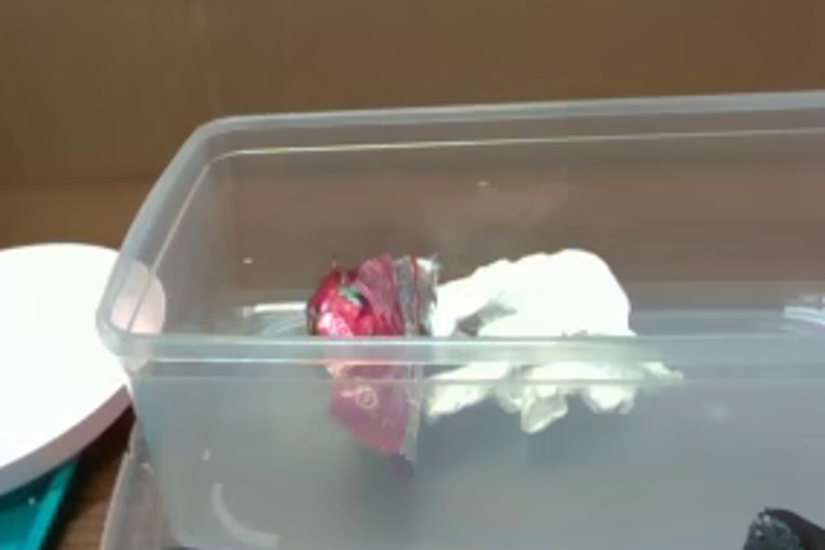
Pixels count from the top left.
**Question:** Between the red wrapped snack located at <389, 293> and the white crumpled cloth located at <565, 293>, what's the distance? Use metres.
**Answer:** 0.073

